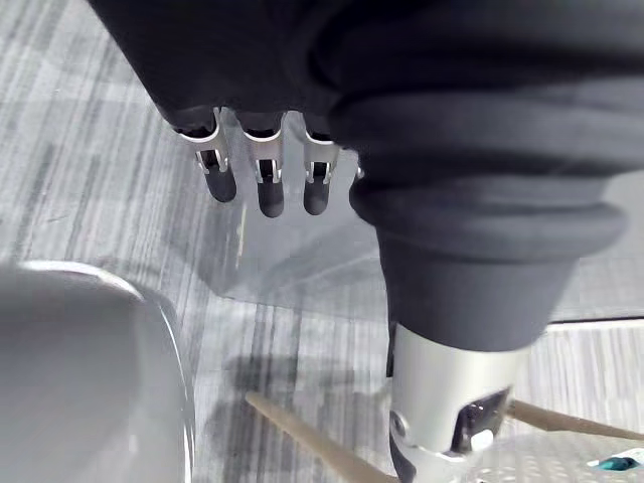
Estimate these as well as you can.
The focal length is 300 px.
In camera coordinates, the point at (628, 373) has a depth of 1.14m.
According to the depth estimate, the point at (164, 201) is 0.57m from the camera.
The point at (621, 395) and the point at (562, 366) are 0.34m apart.
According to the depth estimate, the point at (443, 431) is 0.08m from the camera.
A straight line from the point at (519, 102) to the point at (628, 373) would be 1.64m long.
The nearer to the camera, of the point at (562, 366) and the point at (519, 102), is the point at (519, 102).
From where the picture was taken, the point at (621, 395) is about 1.10m away.
